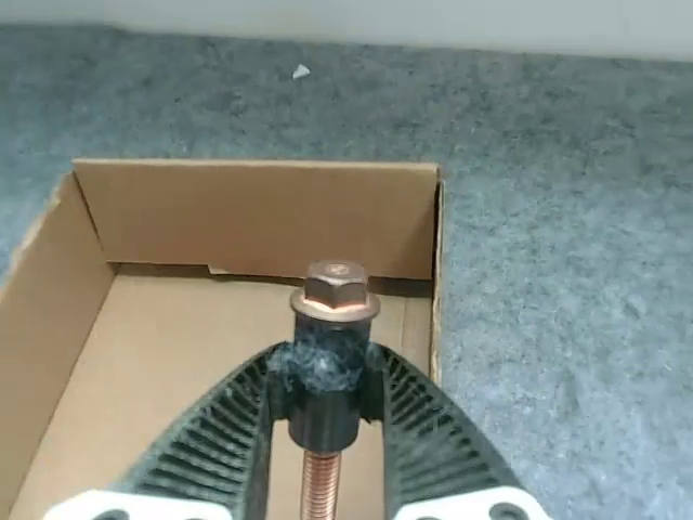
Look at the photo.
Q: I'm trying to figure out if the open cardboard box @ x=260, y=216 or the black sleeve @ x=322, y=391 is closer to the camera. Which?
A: black sleeve
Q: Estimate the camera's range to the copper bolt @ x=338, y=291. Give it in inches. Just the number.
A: 3.9
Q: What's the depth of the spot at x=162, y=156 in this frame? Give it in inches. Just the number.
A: 10.7
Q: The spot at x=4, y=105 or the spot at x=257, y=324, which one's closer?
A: spot at x=257, y=324
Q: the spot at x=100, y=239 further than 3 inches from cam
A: Yes.
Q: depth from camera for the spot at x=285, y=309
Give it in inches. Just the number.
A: 8.3
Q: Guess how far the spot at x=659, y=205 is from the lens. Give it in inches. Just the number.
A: 8.8
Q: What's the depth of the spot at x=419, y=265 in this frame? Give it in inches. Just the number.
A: 7.8
